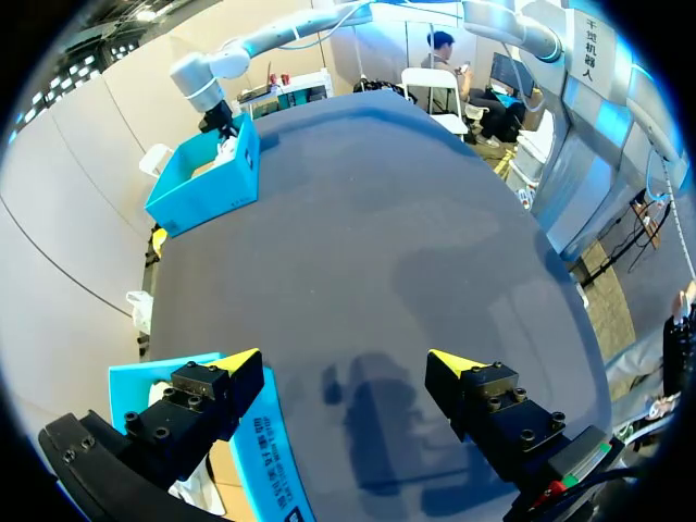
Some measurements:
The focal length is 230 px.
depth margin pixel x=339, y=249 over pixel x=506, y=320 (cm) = 11.5
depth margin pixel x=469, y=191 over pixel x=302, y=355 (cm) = 13.1
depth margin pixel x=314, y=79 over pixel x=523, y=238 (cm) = 96.1
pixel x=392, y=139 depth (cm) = 61.8
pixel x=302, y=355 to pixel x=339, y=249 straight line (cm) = 20.4
